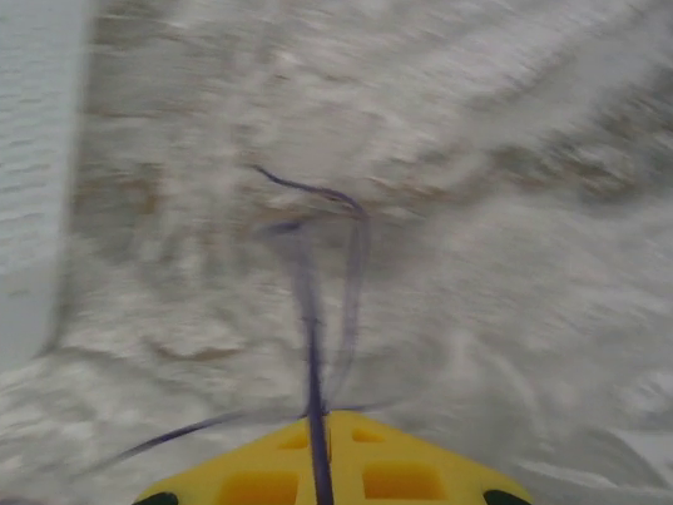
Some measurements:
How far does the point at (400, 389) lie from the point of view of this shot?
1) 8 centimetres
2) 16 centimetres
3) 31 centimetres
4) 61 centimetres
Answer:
2
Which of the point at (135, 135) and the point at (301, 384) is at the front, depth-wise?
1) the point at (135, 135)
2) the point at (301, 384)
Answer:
2
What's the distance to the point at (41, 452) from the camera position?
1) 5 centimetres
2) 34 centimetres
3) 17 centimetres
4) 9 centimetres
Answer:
3
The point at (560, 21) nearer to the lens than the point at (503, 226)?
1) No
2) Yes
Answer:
1
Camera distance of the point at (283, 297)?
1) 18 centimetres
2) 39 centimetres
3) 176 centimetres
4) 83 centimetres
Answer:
1
